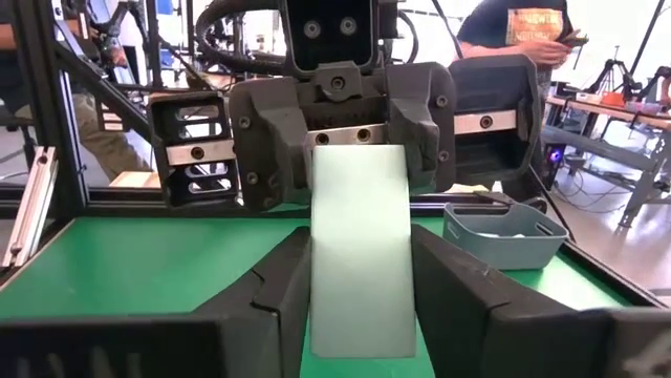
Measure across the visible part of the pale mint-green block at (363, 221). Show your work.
Real size ≈ 6.0 cm
Endpoints: (363, 145), (363, 357)
Apparent size = 357 − 145 = 212 px
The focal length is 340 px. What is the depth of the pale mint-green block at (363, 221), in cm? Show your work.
Distance from the camera = focal length × real size / apparent size = 340 × 6.0 / 212 = 9.6 cm
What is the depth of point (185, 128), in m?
0.17
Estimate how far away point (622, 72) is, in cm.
311.2
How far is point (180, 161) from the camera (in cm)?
16.1
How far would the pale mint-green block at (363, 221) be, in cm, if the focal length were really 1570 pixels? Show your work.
Distance from the camera = focal length × real size / apparent size = 1570 × 6.0 / 212 = 44.4 cm
